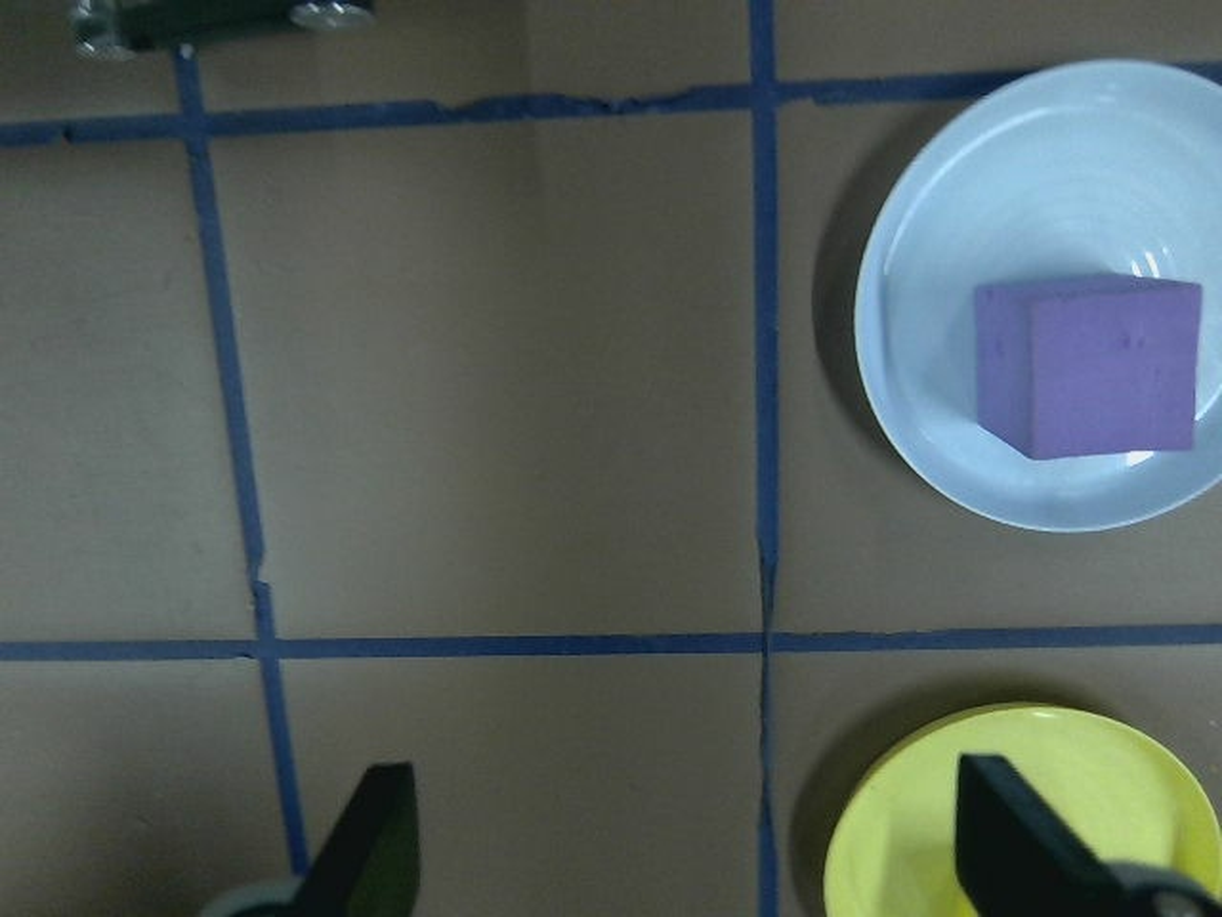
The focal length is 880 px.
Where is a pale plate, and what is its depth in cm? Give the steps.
Pixel: (1083, 170)
Edges: (1038, 73), (1038, 528)
Span in pixels = 528 - 73 = 455 px
Real span ≈ 18.6 cm
Distance from the camera = focal length × real span / span in pixels = 880 × 18.6 / 455 = 36.0 cm
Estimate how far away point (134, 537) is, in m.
0.43
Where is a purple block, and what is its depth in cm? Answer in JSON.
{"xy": [1083, 358], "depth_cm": 31.4}
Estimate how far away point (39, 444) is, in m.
0.42
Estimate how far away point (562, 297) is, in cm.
38.6
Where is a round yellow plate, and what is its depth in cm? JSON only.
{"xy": [1121, 791], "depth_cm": 42.1}
